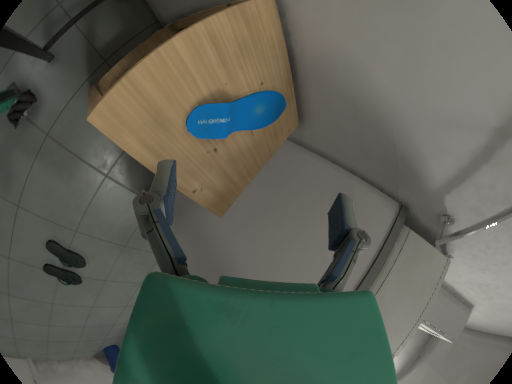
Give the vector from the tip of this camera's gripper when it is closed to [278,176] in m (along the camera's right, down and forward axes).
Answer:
(0.069, -0.048, 0.440)

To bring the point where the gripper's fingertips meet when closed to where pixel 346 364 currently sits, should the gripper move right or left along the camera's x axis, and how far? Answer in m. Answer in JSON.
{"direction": "right", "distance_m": 0.020}

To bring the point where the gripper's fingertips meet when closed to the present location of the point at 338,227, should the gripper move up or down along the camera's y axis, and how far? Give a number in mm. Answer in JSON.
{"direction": "down", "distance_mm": 23}

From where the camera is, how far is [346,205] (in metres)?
0.114

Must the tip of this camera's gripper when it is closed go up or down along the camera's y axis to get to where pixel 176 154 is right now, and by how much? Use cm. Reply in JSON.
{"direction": "up", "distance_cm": 5.3}

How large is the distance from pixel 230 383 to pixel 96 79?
72.7 cm

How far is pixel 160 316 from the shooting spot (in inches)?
1.17

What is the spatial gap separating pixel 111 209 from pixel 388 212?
41.27 inches

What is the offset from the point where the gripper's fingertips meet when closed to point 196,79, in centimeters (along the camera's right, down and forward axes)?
(-7.9, -14.6, 7.0)

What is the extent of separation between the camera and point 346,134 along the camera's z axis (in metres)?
0.392

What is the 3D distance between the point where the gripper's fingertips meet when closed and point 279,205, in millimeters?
408

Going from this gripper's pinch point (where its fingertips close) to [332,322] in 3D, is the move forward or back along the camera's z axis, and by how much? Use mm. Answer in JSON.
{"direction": "back", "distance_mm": 91}

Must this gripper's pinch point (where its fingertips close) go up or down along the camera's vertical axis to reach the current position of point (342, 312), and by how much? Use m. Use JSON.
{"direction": "down", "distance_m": 0.034}

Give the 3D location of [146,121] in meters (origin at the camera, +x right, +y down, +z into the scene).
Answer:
(-0.131, -0.084, 0.180)

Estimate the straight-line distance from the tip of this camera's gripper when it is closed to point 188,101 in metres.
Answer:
0.170

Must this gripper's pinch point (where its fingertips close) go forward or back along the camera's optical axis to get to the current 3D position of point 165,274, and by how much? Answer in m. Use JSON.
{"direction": "back", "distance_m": 0.087}

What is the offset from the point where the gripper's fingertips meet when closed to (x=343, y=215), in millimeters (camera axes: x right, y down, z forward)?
(53, 16, -22)

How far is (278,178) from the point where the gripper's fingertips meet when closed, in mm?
444

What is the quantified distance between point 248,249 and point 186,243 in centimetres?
21.8

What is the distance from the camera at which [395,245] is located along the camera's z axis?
15.77 inches
